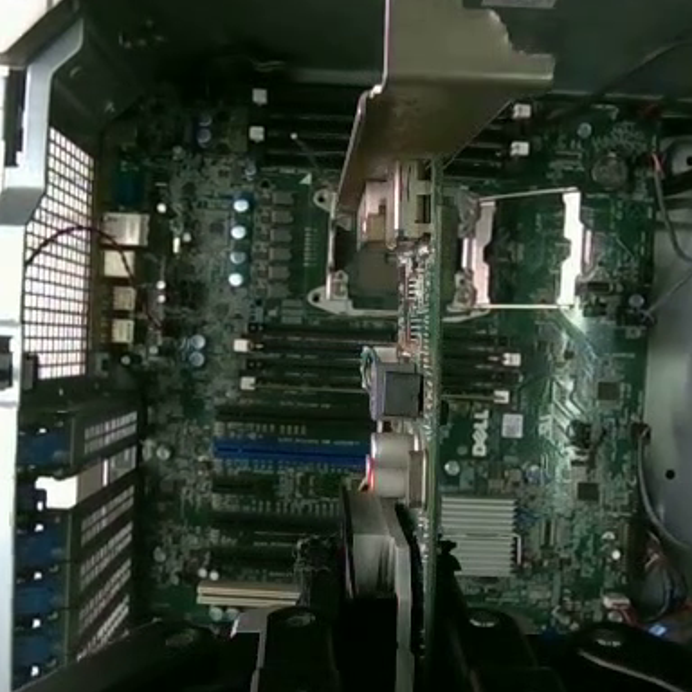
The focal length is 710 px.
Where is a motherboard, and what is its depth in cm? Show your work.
Pixel: (516, 309)
Endpoints: (110, 354), (644, 360)
Size in pixels = √((644 − 110)² + (360 − 354)²) = 534 px
Actual size ≈ 30.1 cm
Depth = focal length × actual size / size in pixels = 710 × 30.1 / 534 = 40.0 cm
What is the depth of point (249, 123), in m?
0.39
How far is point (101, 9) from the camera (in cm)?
27.8
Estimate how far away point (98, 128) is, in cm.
35.6
